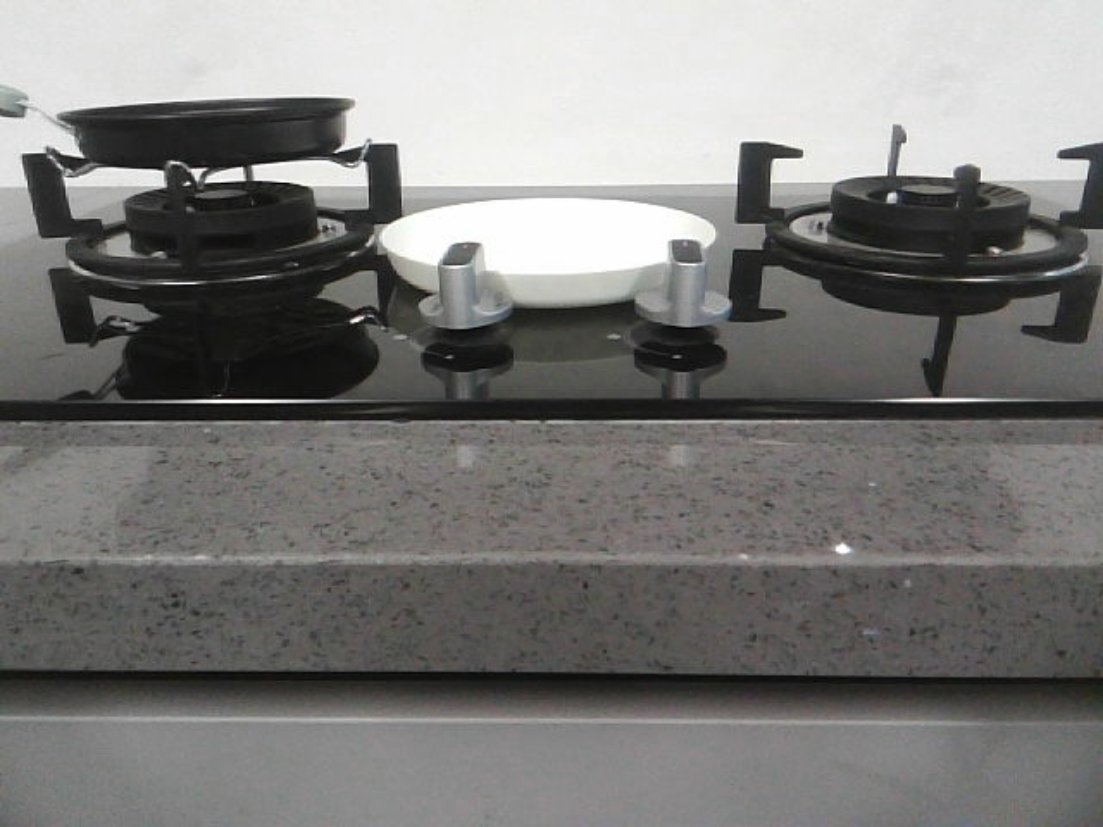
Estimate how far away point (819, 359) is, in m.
0.842
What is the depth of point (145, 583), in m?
0.237
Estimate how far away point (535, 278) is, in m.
0.388
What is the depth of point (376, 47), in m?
0.750
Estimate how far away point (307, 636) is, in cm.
24.3
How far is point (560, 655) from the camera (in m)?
0.245
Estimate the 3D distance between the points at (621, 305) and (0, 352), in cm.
75.3
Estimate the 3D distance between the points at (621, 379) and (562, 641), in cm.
62.8
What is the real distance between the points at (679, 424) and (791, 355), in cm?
56.5
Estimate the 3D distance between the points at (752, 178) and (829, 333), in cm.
34.8
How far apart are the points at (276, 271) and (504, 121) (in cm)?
37.2
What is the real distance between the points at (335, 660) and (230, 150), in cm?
31.1
